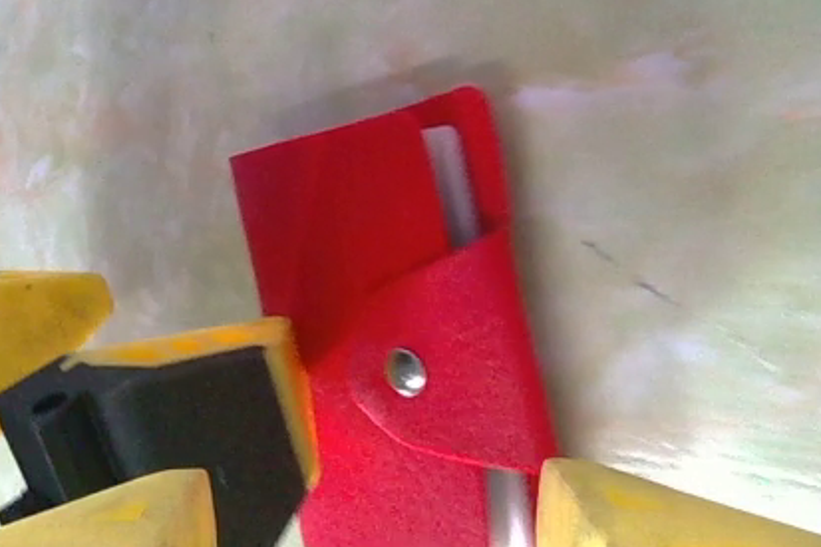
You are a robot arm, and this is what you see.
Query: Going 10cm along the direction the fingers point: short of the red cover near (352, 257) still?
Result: No.
